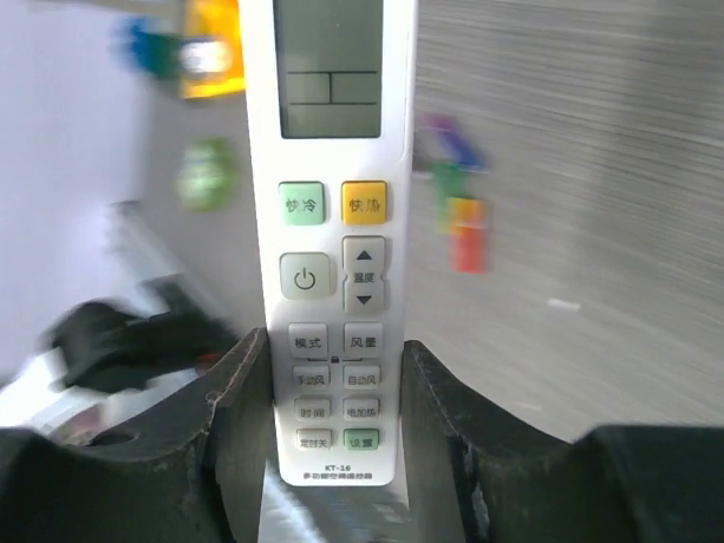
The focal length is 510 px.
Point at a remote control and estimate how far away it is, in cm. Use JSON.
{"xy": [330, 142], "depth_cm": 10.7}
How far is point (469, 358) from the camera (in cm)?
30.8
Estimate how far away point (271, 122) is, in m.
0.11
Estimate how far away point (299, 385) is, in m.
0.14
